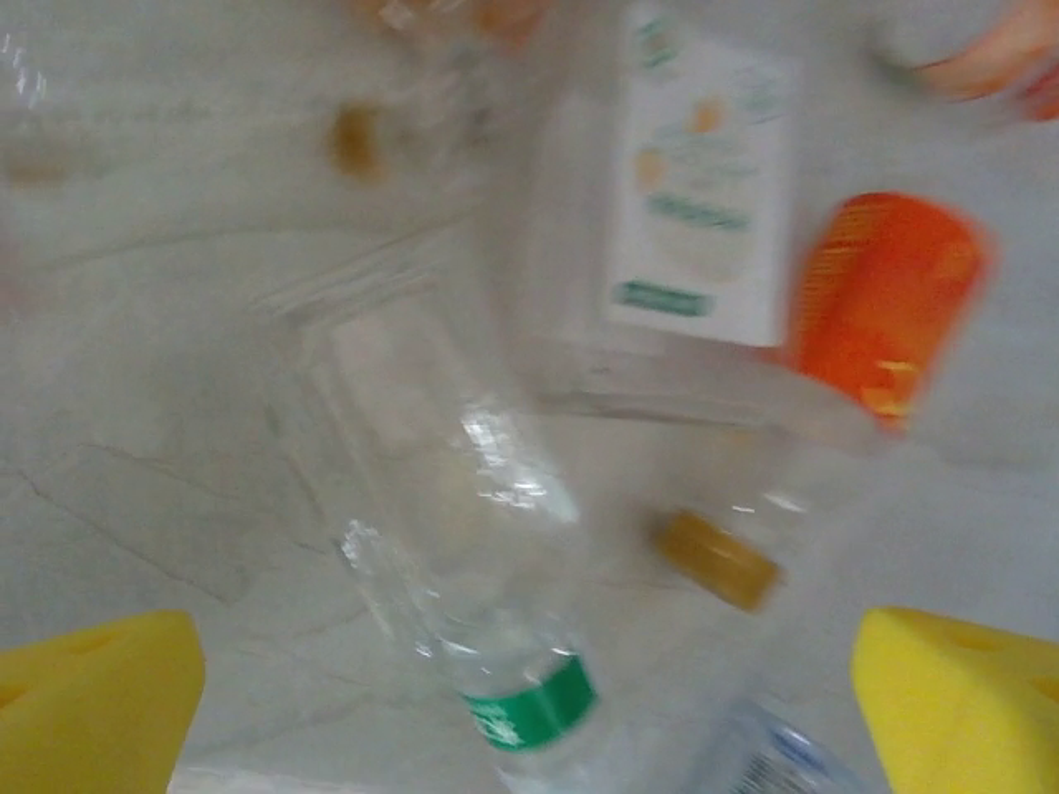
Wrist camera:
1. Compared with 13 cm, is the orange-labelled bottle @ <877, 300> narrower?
Yes.
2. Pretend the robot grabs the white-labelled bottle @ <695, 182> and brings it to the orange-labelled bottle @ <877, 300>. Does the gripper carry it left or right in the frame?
Right.
